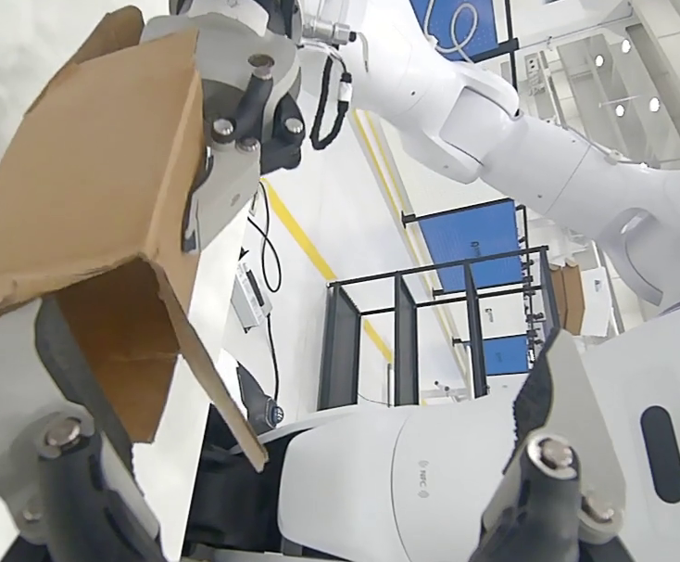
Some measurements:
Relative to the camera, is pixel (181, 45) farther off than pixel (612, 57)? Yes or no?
no
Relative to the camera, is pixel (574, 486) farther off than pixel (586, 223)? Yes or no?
no
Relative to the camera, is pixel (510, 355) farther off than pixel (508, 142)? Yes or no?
yes
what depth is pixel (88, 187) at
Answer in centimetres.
13.1 centimeters
